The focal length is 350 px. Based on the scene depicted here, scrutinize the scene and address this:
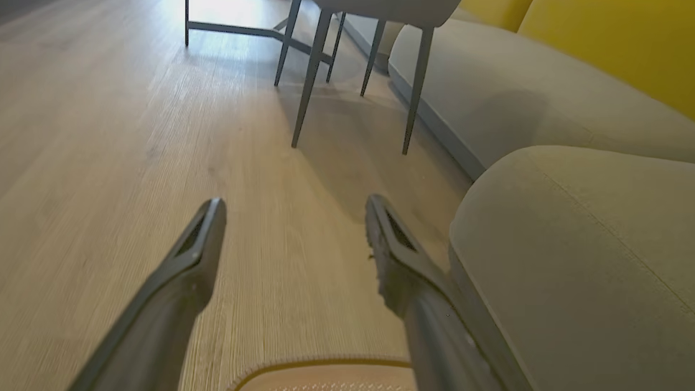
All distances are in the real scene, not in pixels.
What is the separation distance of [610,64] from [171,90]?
5.383 ft

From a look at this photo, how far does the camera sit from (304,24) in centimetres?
203.8

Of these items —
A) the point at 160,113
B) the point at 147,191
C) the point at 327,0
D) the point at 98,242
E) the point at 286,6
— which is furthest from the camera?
the point at 286,6

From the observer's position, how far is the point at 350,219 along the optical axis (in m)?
0.883

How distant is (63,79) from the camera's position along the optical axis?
3.537ft

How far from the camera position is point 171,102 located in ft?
3.710

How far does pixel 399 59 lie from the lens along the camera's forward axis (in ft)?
5.291

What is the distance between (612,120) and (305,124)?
2.763 feet

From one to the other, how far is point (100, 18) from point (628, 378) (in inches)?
92.10

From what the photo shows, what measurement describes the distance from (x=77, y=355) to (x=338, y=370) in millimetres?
385

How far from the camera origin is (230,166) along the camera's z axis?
928mm

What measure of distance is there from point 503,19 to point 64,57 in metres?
2.065

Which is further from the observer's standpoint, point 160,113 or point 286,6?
point 286,6

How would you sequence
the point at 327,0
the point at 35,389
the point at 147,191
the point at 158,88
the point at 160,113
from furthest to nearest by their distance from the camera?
the point at 158,88 → the point at 160,113 → the point at 327,0 → the point at 147,191 → the point at 35,389

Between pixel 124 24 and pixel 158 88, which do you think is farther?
pixel 124 24

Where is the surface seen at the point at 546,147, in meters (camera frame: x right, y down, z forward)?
(0.337, -0.084, 0.629)

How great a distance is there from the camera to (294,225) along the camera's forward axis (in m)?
0.817

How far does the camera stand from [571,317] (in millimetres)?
492

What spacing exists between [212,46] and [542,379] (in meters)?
1.776

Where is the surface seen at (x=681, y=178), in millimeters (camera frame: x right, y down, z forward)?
(525, -28, 590)

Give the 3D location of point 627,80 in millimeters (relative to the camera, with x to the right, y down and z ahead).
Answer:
(995, -410, 1300)

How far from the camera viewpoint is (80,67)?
1.179m

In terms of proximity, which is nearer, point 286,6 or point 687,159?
point 687,159
